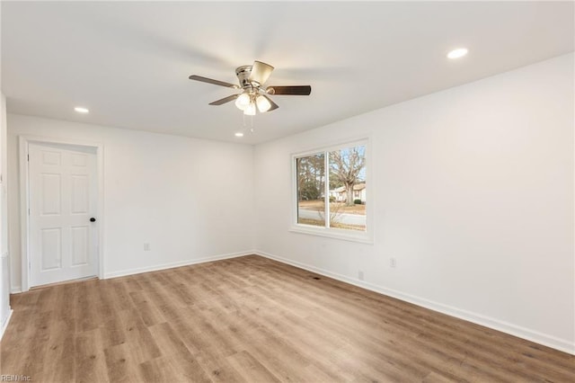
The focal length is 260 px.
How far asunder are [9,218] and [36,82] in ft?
7.26

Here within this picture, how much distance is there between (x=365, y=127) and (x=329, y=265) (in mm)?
2234

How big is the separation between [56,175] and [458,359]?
220 inches

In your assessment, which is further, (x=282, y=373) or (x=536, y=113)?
(x=536, y=113)

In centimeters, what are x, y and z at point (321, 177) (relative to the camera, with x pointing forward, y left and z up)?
(468, -60, 25)

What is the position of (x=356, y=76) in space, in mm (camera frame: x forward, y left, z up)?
(2602, -676, 1126)

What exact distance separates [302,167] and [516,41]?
346 cm

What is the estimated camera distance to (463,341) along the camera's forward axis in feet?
7.81

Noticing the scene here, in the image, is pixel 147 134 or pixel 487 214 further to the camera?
pixel 147 134

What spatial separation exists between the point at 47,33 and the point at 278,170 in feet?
12.8

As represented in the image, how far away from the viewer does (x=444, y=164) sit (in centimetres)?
296

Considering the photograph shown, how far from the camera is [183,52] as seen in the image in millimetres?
2141

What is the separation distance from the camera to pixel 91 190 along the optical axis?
14.5 feet

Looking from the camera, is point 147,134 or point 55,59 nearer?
point 55,59

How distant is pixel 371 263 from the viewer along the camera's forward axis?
368 cm

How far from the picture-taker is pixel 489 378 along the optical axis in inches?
75.0

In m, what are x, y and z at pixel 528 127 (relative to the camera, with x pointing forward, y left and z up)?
(2.41, -2.20, 0.58)

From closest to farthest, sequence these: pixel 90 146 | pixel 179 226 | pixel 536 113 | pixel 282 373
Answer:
pixel 282 373 < pixel 536 113 < pixel 90 146 < pixel 179 226

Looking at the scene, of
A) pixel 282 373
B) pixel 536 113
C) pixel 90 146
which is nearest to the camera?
pixel 282 373

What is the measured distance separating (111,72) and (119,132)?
2.36m

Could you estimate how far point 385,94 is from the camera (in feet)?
10.1

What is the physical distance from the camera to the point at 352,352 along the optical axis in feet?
7.33

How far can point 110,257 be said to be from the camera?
14.2 feet
